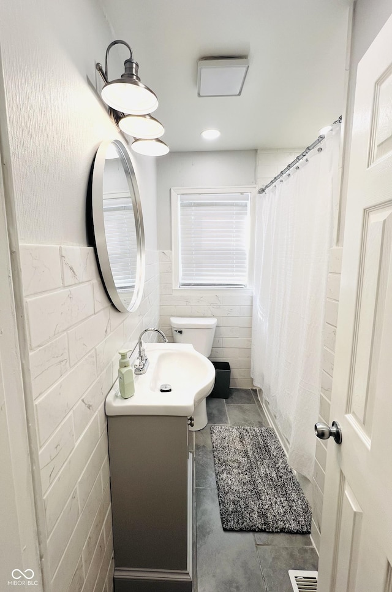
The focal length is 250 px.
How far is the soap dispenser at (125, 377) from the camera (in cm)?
99.1
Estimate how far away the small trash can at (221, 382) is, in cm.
252.9
